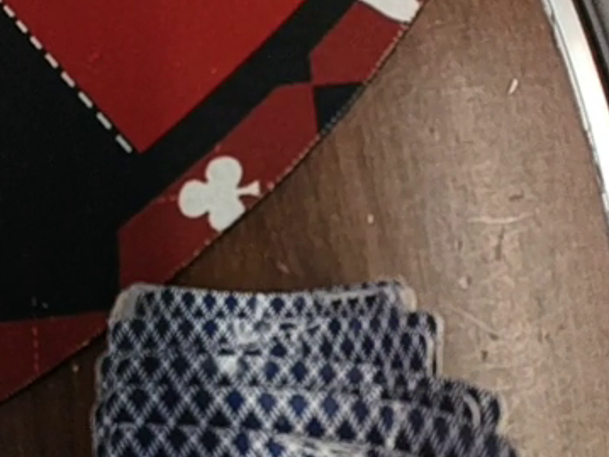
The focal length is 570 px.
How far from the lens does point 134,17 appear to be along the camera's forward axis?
0.397 ft

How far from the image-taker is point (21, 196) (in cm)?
11.3

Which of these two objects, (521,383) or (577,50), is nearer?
(521,383)

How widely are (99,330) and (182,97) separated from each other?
0.051 m

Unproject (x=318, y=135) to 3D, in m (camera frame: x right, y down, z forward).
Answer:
(0.003, -0.019, 0.113)

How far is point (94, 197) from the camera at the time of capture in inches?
4.43

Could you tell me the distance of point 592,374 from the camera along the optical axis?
0.103 metres

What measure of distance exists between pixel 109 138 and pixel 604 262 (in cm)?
10.7

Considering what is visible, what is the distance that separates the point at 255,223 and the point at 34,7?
0.079m

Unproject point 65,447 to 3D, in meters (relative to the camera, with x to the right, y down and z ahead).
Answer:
(-0.049, 0.045, 0.104)

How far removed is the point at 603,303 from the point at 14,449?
0.128 meters

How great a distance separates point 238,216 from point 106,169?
30 mm

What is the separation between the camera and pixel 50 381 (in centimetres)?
10.8

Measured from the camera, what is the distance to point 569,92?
0.115 m

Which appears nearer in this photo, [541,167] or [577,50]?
[541,167]

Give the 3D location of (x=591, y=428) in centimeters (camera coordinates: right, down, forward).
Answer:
(5.9, 3.9, 10.1)

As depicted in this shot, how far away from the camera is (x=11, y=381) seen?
4.14 inches

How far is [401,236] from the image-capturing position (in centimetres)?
11.0

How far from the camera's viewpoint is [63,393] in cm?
10.7
